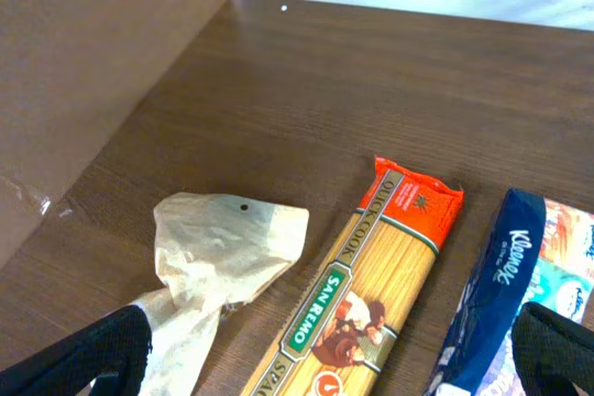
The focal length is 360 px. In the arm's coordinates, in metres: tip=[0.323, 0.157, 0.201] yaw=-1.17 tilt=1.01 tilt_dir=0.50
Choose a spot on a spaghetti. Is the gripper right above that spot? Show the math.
Spaghetti: at (367, 290)
Spot straight below the gripper: (379, 381)
Error right in the image ≈ -0.005 m
Error up in the image ≈ 0.062 m
Image right, in the arm's axes = (cos(yaw), sin(yaw)) = (cos(-1.17), sin(-1.17)) = (0.390, -0.921)
Image up, in the arm's axes = (-sin(yaw), cos(yaw)) = (0.921, 0.390)
Move = error right * image right + error up * image up = -0.005 * (0.390, -0.921) + 0.062 * (0.921, 0.390) = (0.055, 0.029) m
Target = tip + move = (0.323, 0.157) + (0.055, 0.029) = (0.378, 0.186) m
Distance to move = sqrt(0.055^2 + 0.029^2) = 0.062 m
Lined up (within 0.02 m)? 0.062 >= 0.02, so no
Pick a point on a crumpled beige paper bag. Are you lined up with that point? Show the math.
Crumpled beige paper bag: at (213, 259)
Spot straight below the gripper: (379, 381)
Error right in the image ≈ -0.132 m
Error up in the image ≈ 0.090 m
Image right, in the arm's axes = (cos(yaw), sin(yaw)) = (cos(-1.17), sin(-1.17)) = (0.390, -0.921)
Image up, in the arm's axes = (-sin(yaw), cos(yaw)) = (0.921, 0.390)
Move = error right * image right + error up * image up = -0.132 * (0.390, -0.921) + 0.090 * (0.921, 0.390) = (0.031, 0.157) m
Target = tip + move = (0.323, 0.157) + (0.031, 0.157) = (0.354, 0.314) m
Distance to move = sqrt(0.031^2 + 0.157^2) = 0.160 m
Lined up (within 0.02 m)? 0.160 >= 0.02, so no
